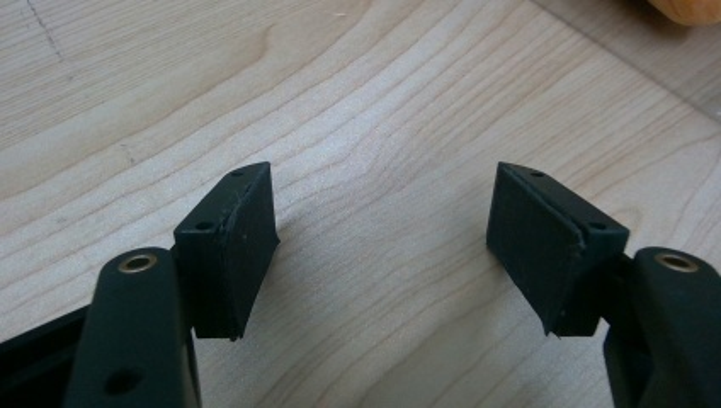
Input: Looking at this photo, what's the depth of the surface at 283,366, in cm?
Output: 9.0
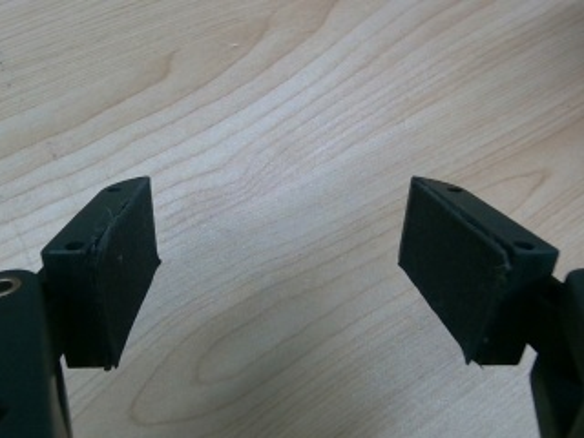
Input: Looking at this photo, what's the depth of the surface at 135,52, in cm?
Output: 17.5
